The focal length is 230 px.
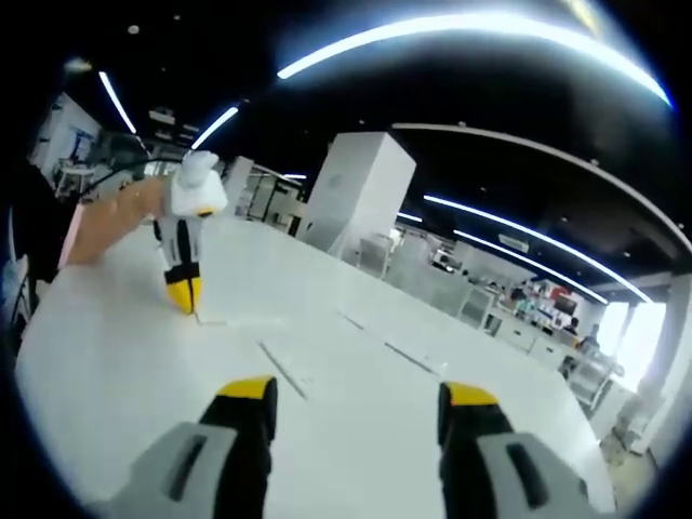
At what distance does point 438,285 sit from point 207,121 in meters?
5.370

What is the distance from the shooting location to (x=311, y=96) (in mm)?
2478

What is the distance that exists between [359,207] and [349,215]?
0.184m

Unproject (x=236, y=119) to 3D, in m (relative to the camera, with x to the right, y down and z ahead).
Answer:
(-2.374, -3.130, 3.274)

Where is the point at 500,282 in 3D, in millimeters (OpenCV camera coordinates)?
(3696, 182, 4930)

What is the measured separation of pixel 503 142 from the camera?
207.5cm

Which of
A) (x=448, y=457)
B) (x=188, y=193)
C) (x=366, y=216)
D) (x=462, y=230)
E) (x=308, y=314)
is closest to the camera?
(x=448, y=457)

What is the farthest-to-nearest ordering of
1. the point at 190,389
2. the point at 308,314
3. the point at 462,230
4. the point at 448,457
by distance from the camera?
1. the point at 462,230
2. the point at 308,314
3. the point at 190,389
4. the point at 448,457

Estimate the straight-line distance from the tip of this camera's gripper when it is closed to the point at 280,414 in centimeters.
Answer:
11.0

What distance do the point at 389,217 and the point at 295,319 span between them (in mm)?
3516

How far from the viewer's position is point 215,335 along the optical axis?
23.2 cm

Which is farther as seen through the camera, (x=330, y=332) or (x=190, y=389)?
(x=330, y=332)

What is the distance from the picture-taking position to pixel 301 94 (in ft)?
8.066

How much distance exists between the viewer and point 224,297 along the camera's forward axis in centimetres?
33.6

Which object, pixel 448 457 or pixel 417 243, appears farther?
pixel 417 243

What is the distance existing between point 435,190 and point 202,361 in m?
5.126

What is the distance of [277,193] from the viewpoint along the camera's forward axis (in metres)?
5.288

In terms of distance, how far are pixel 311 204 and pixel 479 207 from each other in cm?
342.5

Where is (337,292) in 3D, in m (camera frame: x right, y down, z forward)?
(-0.049, 0.049, 0.656)

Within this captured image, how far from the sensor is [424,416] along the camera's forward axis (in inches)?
8.86

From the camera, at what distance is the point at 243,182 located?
4.919 m

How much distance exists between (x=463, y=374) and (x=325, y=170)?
367.5cm

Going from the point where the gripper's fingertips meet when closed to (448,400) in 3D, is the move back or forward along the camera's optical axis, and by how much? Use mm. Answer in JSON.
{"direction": "back", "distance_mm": 42}

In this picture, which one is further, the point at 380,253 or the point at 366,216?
the point at 366,216

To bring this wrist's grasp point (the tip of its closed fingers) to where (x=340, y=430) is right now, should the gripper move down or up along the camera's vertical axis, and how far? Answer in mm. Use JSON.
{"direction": "down", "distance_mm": 87}

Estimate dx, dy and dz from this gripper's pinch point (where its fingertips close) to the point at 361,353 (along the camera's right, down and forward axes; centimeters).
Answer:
(0.0, 6.8, 21.8)

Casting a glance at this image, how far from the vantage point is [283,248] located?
3.470 feet
